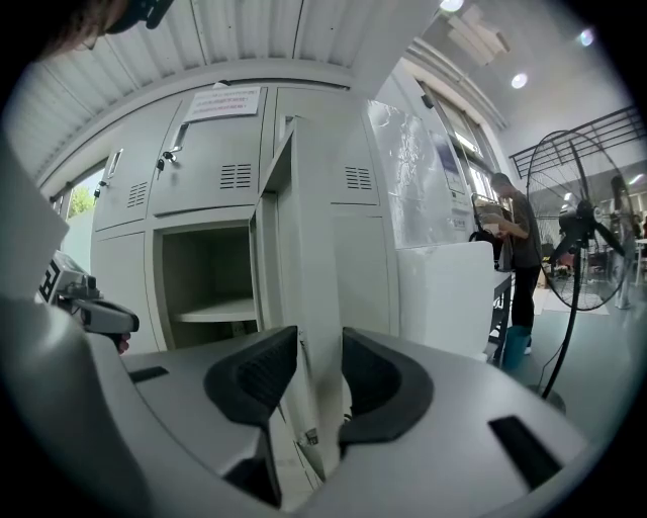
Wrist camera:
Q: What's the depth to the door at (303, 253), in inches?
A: Approximately 3.6 in
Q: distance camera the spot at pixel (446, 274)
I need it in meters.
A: Approximately 0.347 m
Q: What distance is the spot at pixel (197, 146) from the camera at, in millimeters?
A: Approximately 262 mm
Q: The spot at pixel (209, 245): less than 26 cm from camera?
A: No
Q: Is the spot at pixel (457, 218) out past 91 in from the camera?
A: No
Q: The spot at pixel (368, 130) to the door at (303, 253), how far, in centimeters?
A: Approximately 50.1 cm
